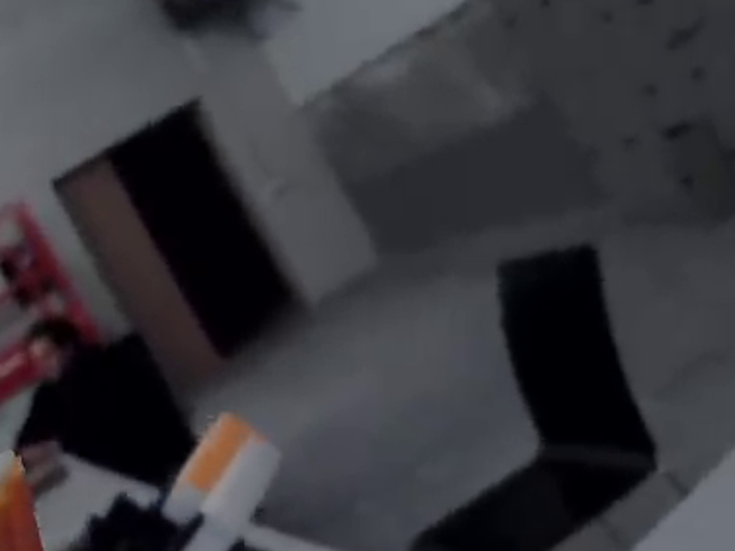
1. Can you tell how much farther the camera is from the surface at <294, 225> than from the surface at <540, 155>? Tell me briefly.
1.65 meters behind.
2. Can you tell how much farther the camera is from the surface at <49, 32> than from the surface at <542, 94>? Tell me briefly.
1.08 meters behind.
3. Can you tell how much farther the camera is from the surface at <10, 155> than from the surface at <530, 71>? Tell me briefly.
1.02 meters behind.
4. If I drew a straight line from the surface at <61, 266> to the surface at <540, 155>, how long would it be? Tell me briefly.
Close to 3.25 meters.
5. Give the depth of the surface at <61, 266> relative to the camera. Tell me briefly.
The surface at <61, 266> sits about 7.05 meters away.
